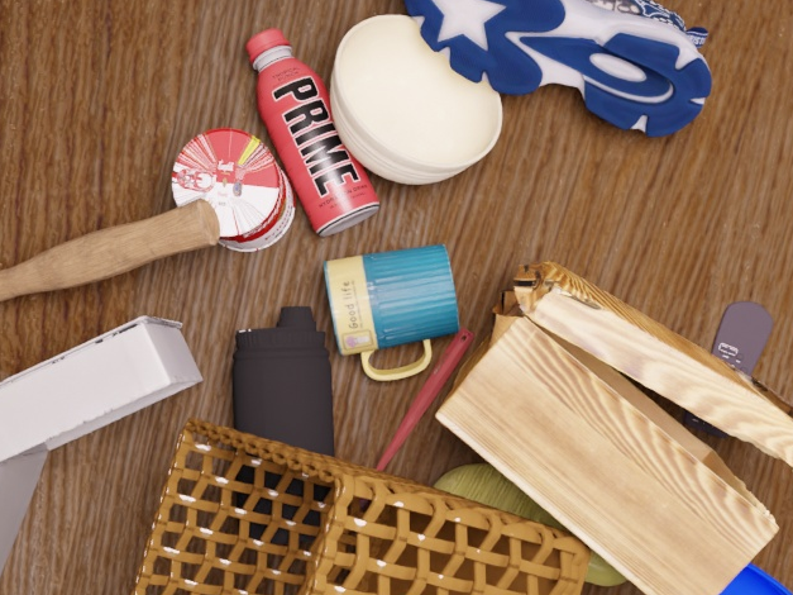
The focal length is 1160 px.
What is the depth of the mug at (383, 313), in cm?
100.9
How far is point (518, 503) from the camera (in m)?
0.978
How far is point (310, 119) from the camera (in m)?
0.975
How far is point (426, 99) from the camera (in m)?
0.949
